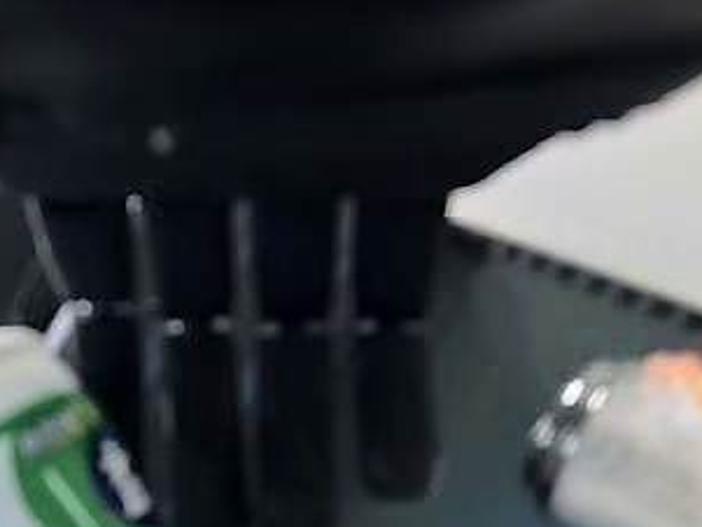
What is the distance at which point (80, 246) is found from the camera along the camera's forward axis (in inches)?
4.62

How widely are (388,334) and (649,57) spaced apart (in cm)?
7.4

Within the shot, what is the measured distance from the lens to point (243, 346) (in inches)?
4.92

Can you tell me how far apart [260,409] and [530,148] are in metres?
0.069

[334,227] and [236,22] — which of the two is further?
[334,227]

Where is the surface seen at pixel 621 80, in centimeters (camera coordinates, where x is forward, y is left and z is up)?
(6.6, -2.3, 1.5)

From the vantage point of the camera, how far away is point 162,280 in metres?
0.120

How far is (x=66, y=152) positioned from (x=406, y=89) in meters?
0.036

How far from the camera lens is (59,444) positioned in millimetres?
102

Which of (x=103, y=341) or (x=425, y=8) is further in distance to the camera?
(x=103, y=341)

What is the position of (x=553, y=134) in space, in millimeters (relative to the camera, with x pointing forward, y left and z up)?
(72, -19, 12)

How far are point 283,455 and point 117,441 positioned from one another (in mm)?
30

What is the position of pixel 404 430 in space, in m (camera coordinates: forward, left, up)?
(0.126, -0.010, -0.030)

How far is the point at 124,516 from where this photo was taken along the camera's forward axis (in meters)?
0.102

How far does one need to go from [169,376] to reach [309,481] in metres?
0.031

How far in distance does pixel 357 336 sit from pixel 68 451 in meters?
0.054

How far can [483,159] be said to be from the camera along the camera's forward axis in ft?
0.245

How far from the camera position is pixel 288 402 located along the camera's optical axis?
0.402 feet

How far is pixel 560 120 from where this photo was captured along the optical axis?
7.0cm

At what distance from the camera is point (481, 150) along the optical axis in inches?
2.88
